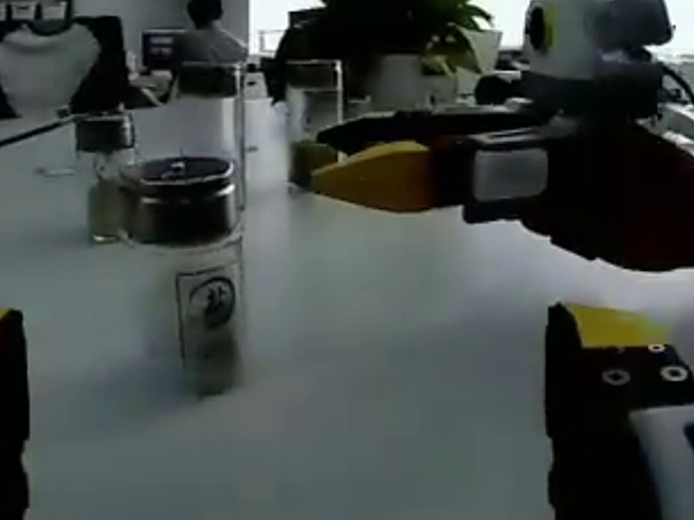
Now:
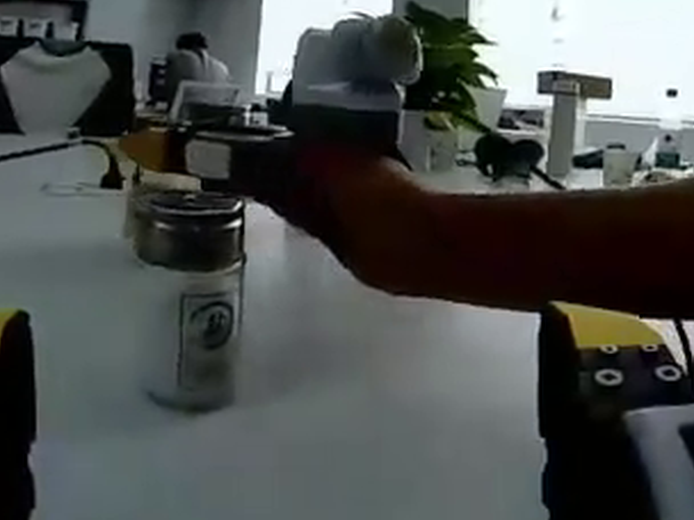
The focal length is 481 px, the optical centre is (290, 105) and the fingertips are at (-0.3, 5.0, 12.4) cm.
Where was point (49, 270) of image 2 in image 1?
[43, 257]
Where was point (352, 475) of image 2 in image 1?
[369, 458]
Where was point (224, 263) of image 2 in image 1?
[220, 234]
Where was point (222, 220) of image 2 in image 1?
[213, 187]
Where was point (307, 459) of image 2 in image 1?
[321, 442]
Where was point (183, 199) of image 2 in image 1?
[170, 169]
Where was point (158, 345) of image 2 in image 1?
[158, 327]
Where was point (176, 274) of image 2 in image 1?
[170, 251]
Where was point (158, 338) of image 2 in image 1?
[157, 320]
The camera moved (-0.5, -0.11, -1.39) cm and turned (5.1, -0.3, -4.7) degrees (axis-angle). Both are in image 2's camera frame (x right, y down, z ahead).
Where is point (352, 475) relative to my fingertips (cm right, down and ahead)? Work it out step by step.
Match in image 1: (369, 458)
Lens distortion: too large to triangulate
Depth ≈ 13.0 cm
Right of the camera ≈ 2.2 cm
Down from the camera ≈ 12.9 cm
Offset = (right, down, depth) − fingertips = (2.2, 12.9, 13.0) − (-0.3, 5.0, 12.4) = (2.5, 7.9, 0.6) cm
Between the fingers? no
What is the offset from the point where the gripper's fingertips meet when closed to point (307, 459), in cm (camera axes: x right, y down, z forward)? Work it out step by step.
Match in image 1: (321, 442)
Lens distortion: too large to triangulate
Depth ≈ 14.0 cm
Right of the camera ≈ 0.6 cm
Down from the camera ≈ 12.9 cm
Offset = (right, down, depth) − fingertips = (0.6, 12.9, 14.0) − (-0.3, 5.0, 12.4) = (0.9, 7.9, 1.6) cm
Between the fingers? no
